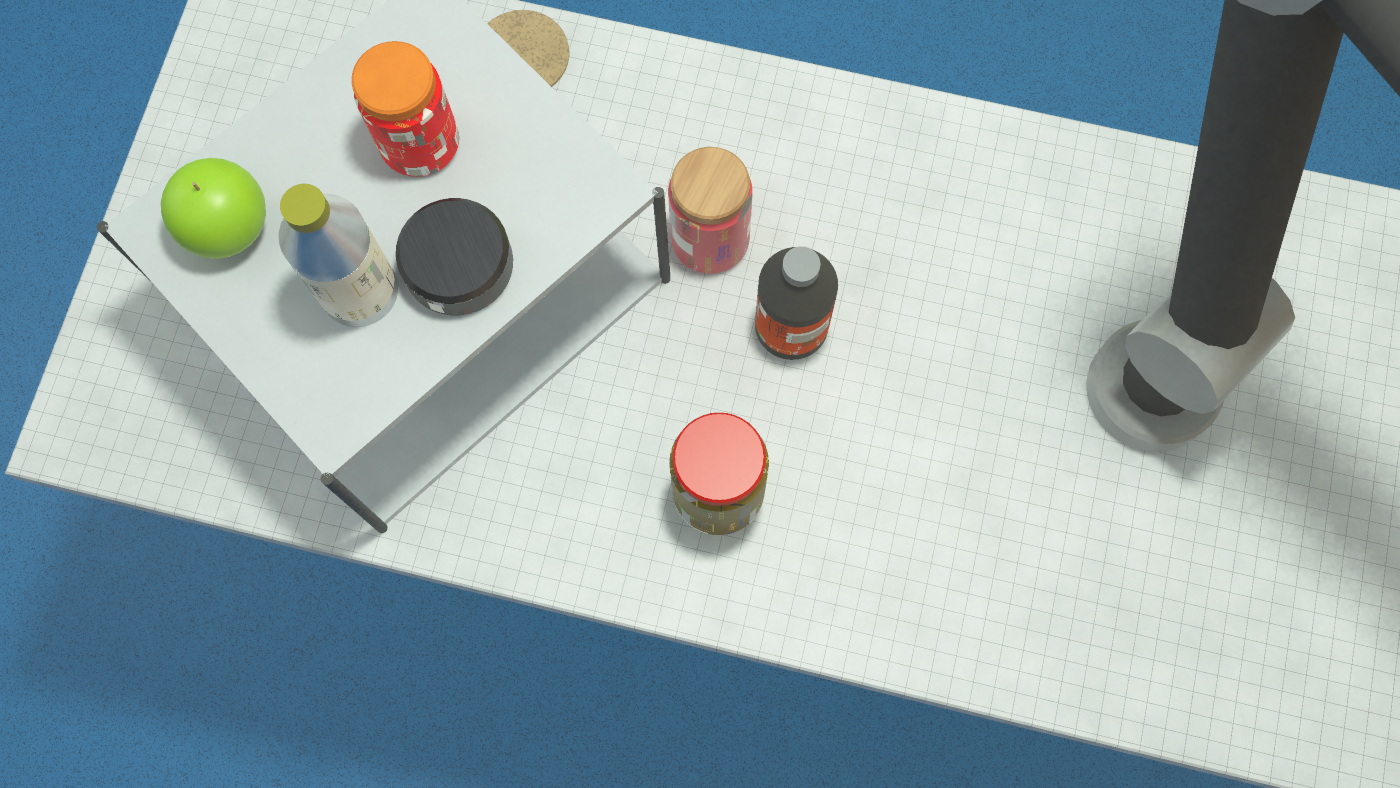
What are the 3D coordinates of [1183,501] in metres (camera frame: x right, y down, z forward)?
(0.418, 0.093, 1.269)

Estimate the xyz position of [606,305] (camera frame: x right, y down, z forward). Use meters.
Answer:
(-0.084, -0.079, 1.312)

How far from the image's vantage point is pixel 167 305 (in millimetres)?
1326

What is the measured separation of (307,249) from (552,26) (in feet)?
1.618

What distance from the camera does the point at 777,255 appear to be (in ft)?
3.990

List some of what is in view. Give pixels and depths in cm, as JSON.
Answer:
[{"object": "jar", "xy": [405, 108], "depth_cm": 105.0}]

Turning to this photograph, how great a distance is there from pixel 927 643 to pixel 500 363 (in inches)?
17.40

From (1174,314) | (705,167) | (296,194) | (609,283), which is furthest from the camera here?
(609,283)

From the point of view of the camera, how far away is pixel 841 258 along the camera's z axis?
1334mm

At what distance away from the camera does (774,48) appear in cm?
229.1

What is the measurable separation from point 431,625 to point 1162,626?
1117 mm

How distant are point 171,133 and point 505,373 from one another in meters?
0.402

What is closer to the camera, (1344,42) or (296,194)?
(296,194)

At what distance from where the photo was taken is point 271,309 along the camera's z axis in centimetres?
112.2

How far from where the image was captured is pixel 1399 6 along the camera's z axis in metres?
0.714

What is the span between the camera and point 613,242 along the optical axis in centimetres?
132.9

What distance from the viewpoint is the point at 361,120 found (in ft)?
3.825
